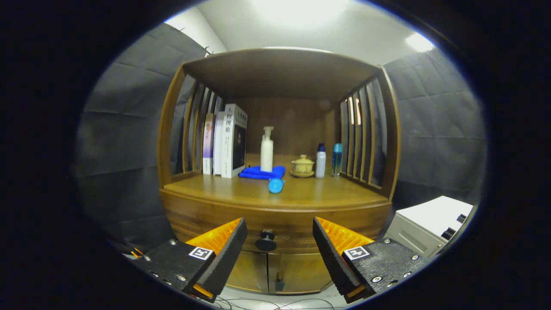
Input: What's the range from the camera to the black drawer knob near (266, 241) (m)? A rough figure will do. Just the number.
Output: 0.19
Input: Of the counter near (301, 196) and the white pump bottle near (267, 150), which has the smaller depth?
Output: counter
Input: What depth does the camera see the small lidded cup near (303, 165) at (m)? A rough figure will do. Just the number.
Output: 0.48
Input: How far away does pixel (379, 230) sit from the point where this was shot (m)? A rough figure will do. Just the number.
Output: 0.23
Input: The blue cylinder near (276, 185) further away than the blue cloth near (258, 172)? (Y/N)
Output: N.
